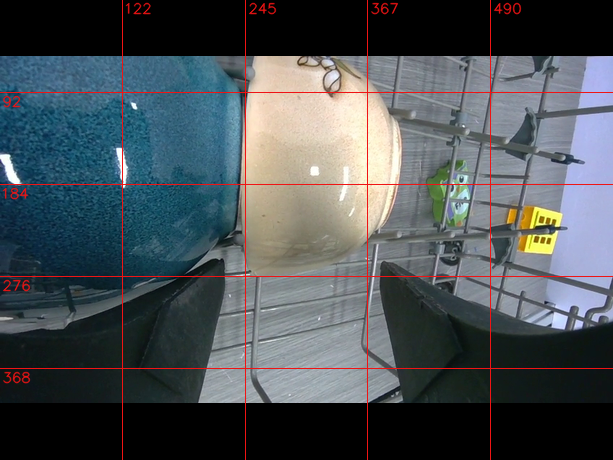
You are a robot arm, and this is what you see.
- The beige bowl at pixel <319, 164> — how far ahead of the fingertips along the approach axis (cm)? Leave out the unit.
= 1.3
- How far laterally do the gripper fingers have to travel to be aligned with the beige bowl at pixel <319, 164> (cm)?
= 0.7 to the right
